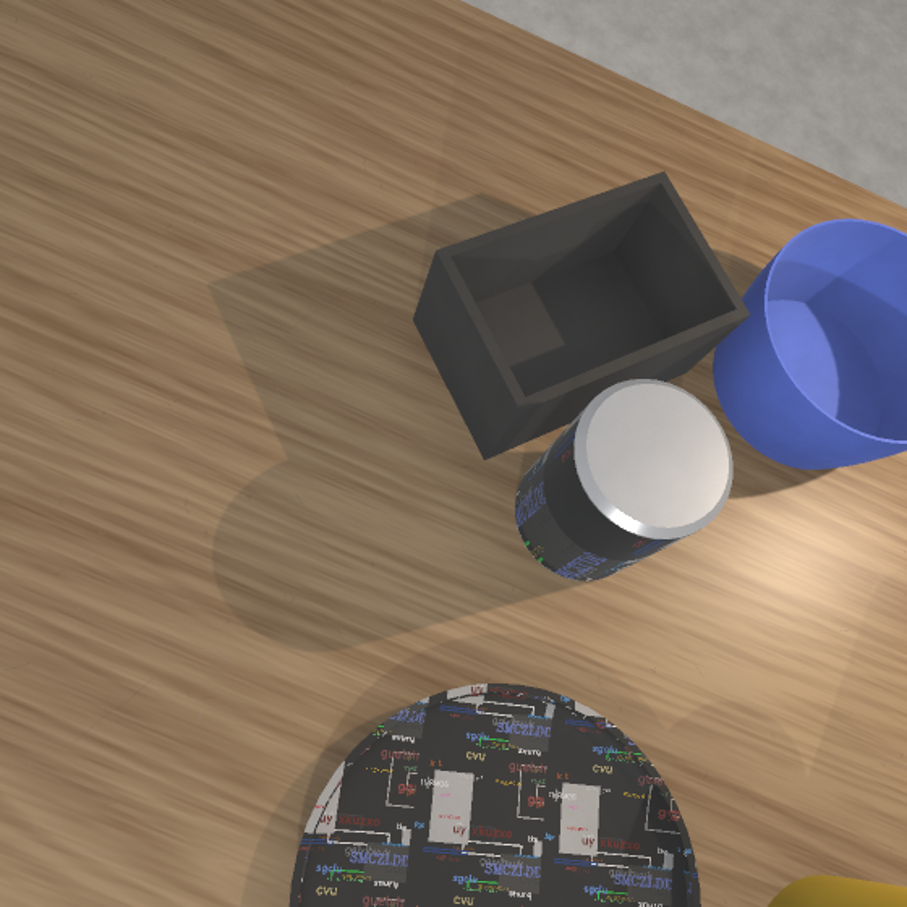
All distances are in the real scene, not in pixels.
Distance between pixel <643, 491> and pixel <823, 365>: 23.2 centimetres
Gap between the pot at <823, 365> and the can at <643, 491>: 6.7 centimetres
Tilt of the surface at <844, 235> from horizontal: 88 degrees
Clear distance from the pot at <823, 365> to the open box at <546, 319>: 0.7 centimetres
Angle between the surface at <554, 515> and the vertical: 0 degrees
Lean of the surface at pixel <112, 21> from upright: 90 degrees
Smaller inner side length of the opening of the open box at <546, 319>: 8.0 centimetres
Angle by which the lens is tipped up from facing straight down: 21 degrees
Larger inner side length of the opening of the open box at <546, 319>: 12.8 centimetres
